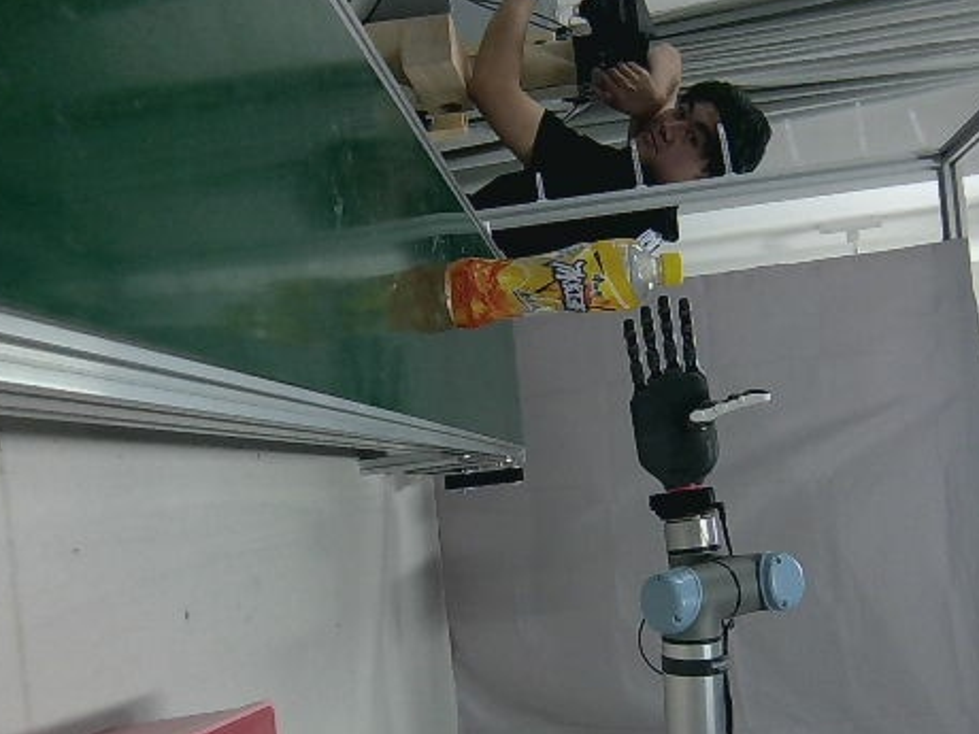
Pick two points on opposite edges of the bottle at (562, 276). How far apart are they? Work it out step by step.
Actual size ≈ 5.9 cm
Edges: (559, 251), (567, 310)
Apparent size = √((567 - 559)² + (310 - 251)²) = 60 px
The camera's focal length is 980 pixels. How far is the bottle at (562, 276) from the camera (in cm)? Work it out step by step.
Depth = focal length × actual size / apparent size = 980 × 5.9 / 60 = 96.4 cm
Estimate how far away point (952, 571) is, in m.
1.618
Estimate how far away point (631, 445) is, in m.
1.661
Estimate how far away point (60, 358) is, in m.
0.280
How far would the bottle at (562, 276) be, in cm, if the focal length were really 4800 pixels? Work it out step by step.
Depth = focal length × actual size / apparent size = 4800 × 5.9 / 60 = 472.0 cm
